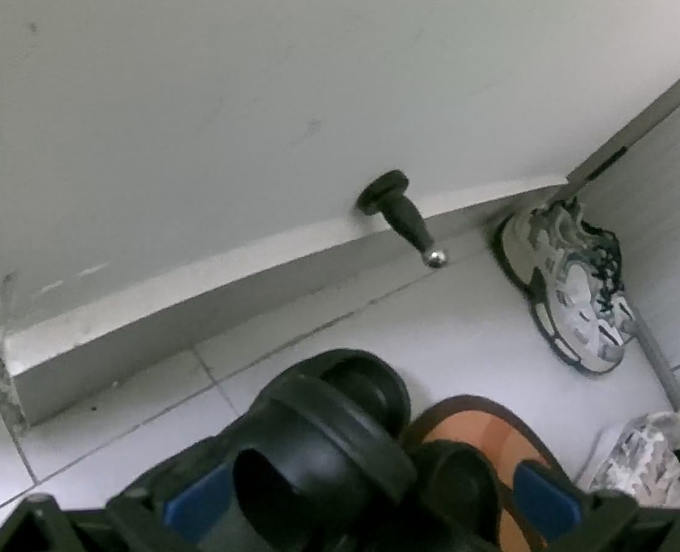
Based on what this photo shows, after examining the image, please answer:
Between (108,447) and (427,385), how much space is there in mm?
280

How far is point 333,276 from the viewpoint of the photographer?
39.7cm

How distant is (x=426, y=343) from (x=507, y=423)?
0.391ft

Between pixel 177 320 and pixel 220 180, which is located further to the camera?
pixel 177 320

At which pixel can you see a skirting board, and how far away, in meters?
(191, 306), 0.250 meters

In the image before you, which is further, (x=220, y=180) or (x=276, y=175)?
(x=276, y=175)

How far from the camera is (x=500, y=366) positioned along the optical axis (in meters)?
0.477

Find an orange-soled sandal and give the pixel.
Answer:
(486, 447)

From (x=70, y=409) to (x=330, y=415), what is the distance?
17.0 cm

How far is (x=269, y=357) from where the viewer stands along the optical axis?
338mm

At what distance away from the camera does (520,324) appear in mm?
550

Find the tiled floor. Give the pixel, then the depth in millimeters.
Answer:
[313, 318], 381 millimeters

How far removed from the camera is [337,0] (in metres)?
0.145

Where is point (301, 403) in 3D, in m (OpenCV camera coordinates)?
(-0.019, 0.062, 0.215)

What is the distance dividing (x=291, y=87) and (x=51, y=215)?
10.5 centimetres

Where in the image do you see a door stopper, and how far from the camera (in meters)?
[406,224], 0.314 meters

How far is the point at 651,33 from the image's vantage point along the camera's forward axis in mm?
339

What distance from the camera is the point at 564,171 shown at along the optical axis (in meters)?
0.755

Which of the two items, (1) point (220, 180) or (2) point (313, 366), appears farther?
(2) point (313, 366)

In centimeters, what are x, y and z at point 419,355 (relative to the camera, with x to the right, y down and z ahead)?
(7.5, 7.4, 42.1)

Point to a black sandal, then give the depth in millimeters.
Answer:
(313, 447), 200 millimeters

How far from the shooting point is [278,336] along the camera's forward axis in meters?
0.353
